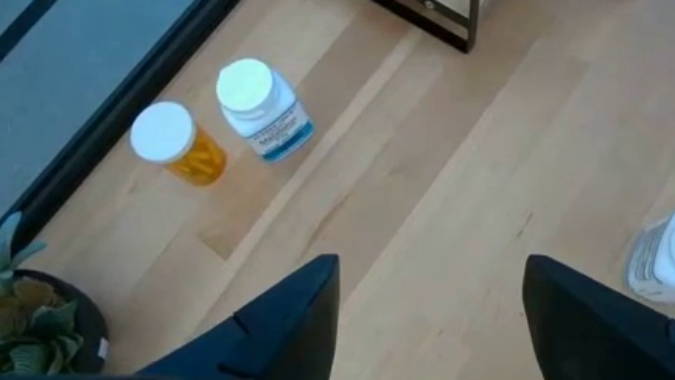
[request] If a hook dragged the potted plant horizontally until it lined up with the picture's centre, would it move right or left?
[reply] right
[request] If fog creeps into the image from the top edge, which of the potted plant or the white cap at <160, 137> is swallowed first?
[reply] the white cap
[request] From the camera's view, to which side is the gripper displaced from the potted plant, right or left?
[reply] right
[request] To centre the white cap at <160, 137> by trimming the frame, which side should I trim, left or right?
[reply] right
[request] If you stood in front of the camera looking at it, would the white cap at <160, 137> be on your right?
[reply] yes
